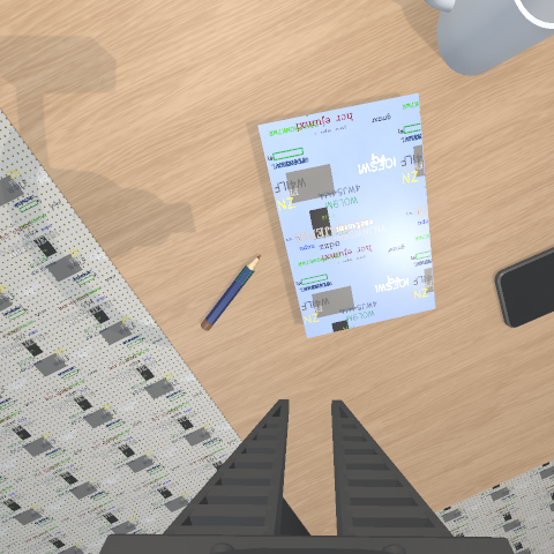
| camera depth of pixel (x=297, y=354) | 346 mm |
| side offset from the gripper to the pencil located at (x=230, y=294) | 84 mm to the left |
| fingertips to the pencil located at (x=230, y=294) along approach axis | 186 mm |
